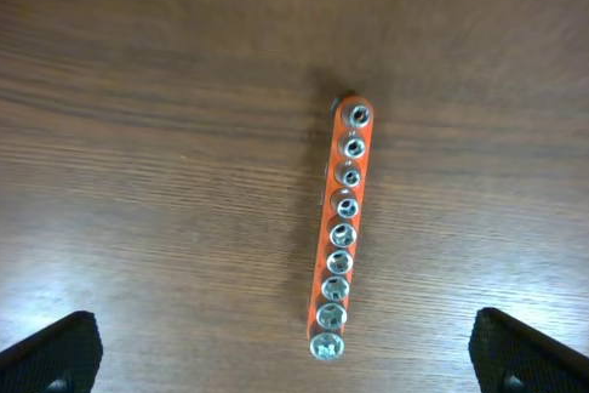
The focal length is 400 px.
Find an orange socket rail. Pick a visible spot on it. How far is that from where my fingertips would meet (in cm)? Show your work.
Where the fingertips would meet: at (285, 330), depth ≈ 9.5 cm
Orange socket rail: at (344, 174), depth ≈ 16.5 cm
Forward = object depth − fingertip depth = 16.5 − 9.5 = 7.0 cm
Right of the fingertips ≈ 2.4 cm
Down from the fingertips ≈ -4.1 cm
Straight-line distance = √(forward² + right² + down²) = √(7.0² + 2.4² + (-4.1)²) = 8.5 cm
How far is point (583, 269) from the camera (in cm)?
19.8
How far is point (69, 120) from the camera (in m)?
0.18
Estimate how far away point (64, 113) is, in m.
0.18
